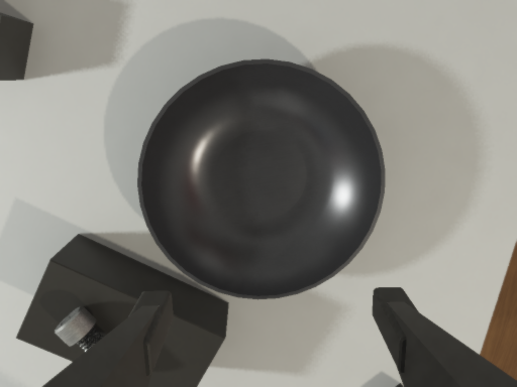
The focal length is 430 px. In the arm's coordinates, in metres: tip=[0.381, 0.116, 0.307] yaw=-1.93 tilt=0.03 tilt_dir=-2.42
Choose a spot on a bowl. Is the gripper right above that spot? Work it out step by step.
Bowl: pixel (261, 178)
Spot straight below the gripper: (258, 164)
Offset right in the image ≈ 0.001 m
Offset up in the image ≈ -0.012 m
Image right, in the arm's axes = (cos(yaw), sin(yaw)) = (cos(-1.93), sin(-1.93)) = (-0.352, -0.936)
Image up, in the arm's axes = (-sin(yaw), cos(yaw)) = (0.936, -0.352)
Move = offset right * image right + offset up * image up = 0.001 * (-0.352, -0.936) + (-0.012) * (0.936, -0.352) = (-0.012, 0.003) m
Target = tip + move = (0.381, 0.116) + (-0.012, 0.003) = (0.369, 0.119) m
Distance to move = sqrt((-0.012)^2 + 0.003^2) = 0.012 m
Lined up (within 0.02 m)? 0.012 < 0.02, so yes
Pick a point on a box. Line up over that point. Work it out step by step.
Box: pixel (112, 301)
Spot straight below the gripper: (258, 164)
Offset right in the image ≈ -0.113 m
Offset up in the image ≈ -0.092 m
Image right, in the arm's axes = (cos(yaw), sin(yaw)) = (cos(-1.93), sin(-1.93)) = (-0.352, -0.936)
Image up, in the arm's axes = (-sin(yaw), cos(yaw)) = (0.936, -0.352)
Move = offset right * image right + offset up * image up = -0.113 * (-0.352, -0.936) + (-0.092) * (0.936, -0.352) = (-0.046, 0.138) m
Target = tip + move = (0.381, 0.116) + (-0.046, 0.138) = (0.335, 0.254) m
Distance to move = sqrt((-0.046)^2 + 0.138^2) = 0.145 m
Lined up already (within 0.02 m)? 0.145 >= 0.02, so no
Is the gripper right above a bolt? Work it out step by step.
Bolt: pixel (79, 329)
Spot straight below the gripper: (258, 164)
Offset right in the image ≈ -0.130 m
Offset up in the image ≈ -0.100 m
Image right, in the arm's axes = (cos(yaw), sin(yaw)) = (cos(-1.93), sin(-1.93)) = (-0.352, -0.936)
Image up, in the arm's axes = (-sin(yaw), cos(yaw)) = (0.936, -0.352)
Move = offset right * image right + offset up * image up = -0.130 * (-0.352, -0.936) + (-0.100) * (0.936, -0.352) = (-0.048, 0.157) m
Target = tip + move = (0.381, 0.116) + (-0.048, 0.157) = (0.333, 0.273) m
Distance to move = sqrt((-0.048)^2 + 0.157^2) = 0.164 m
Lined up (within 0.02 m)? 0.164 >= 0.02, so no
